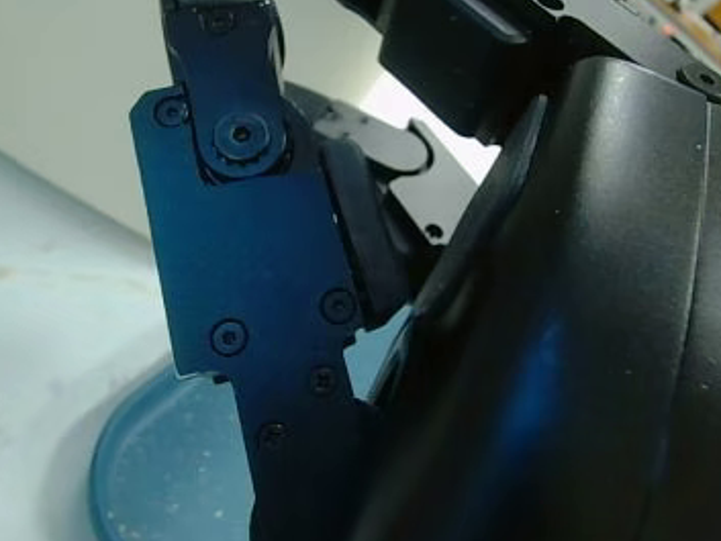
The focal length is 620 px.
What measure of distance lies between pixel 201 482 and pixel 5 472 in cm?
5.5

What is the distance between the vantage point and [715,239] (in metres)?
0.060

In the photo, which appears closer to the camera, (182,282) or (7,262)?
(182,282)

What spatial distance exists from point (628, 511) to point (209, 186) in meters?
0.055

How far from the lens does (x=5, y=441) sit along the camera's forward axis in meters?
0.186

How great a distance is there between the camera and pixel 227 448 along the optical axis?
0.710 feet

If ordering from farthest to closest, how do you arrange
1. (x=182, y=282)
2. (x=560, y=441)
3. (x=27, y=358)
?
1. (x=27, y=358)
2. (x=182, y=282)
3. (x=560, y=441)

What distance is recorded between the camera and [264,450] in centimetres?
7.3

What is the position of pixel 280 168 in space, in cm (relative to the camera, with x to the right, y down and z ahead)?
(-1.0, -1.3, 7.6)

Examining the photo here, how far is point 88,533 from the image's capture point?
0.185 meters

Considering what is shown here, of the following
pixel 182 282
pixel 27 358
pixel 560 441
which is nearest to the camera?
pixel 560 441

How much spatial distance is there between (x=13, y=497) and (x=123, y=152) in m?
0.119

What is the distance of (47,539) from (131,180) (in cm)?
12.5

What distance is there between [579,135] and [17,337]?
0.636 ft

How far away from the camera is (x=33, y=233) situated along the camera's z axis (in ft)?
0.729

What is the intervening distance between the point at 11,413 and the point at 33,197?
0.081 metres

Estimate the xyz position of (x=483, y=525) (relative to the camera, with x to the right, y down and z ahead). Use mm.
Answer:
(10, 21, 52)

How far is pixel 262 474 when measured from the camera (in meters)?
0.073

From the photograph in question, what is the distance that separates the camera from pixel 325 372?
0.242 feet

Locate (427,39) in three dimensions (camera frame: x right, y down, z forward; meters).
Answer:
(0.010, -0.035, 0.091)

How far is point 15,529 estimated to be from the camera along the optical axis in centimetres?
17.6

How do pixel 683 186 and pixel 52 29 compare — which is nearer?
pixel 683 186

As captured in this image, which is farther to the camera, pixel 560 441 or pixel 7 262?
pixel 7 262
